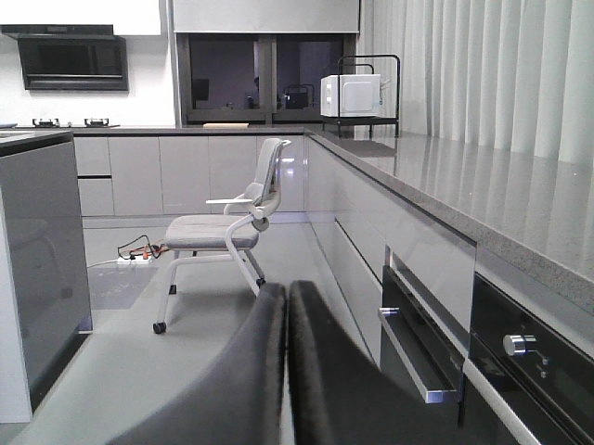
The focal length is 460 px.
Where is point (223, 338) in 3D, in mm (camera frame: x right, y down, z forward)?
(-281, 620, 2071)

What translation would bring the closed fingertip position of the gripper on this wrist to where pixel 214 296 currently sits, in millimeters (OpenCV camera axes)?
(-391, 495, 2414)

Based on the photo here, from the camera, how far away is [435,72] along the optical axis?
2662 mm

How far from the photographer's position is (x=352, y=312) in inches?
84.07

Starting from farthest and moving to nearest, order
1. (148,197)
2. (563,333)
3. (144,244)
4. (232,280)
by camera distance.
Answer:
(148,197) > (144,244) > (232,280) > (563,333)

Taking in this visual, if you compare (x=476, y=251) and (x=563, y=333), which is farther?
(x=476, y=251)

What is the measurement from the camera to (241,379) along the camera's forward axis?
0.074 metres

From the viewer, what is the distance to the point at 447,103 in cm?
252.3

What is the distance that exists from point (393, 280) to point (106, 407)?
1.069 metres

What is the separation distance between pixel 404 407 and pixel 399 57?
11.407ft

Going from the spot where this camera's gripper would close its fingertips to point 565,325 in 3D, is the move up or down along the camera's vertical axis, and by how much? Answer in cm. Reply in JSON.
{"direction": "down", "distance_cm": 13.0}

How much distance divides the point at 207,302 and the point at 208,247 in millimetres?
458

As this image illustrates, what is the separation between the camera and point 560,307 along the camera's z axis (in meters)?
0.602

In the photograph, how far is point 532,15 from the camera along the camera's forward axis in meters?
1.724

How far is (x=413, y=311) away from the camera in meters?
1.214

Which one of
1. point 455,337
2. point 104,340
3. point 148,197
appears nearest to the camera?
point 455,337

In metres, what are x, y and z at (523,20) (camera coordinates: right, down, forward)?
(0.892, -0.676, 1.740)

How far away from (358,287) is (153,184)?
258.7 cm

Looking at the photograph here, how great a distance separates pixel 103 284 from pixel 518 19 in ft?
8.228

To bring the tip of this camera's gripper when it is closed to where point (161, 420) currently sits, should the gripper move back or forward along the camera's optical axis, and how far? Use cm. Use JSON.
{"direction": "back", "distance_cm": 5.8}

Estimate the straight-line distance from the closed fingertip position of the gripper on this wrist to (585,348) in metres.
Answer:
0.585

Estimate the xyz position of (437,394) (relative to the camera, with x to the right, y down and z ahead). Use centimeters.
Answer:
(33.1, 42.4, 101.3)

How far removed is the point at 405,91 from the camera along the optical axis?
3212 millimetres

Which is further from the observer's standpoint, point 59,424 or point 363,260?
point 363,260

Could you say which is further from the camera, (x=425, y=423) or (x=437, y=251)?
(x=437, y=251)

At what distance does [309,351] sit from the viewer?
0.085 metres

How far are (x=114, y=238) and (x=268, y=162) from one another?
2005 millimetres
